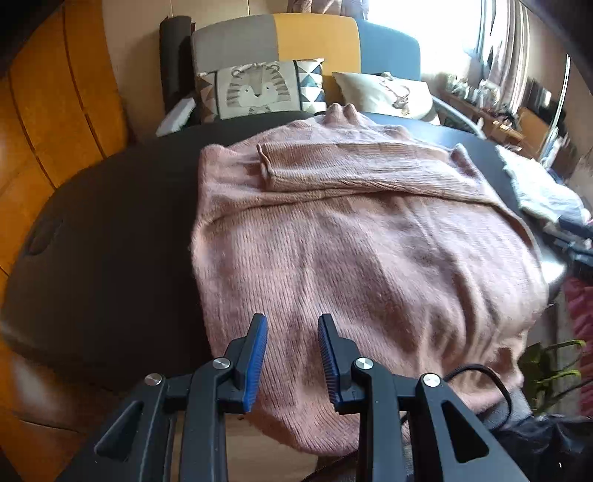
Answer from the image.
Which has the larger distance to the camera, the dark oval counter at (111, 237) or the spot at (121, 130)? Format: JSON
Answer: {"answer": "spot at (121, 130)"}
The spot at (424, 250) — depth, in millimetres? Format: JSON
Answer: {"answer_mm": 213}
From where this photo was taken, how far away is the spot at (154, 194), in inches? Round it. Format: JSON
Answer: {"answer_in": 12}
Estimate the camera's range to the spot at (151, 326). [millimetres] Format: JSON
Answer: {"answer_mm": 193}
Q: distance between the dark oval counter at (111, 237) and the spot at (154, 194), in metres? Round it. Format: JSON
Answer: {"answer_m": 0.10}
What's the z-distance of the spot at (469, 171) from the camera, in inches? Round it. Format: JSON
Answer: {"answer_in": 12}
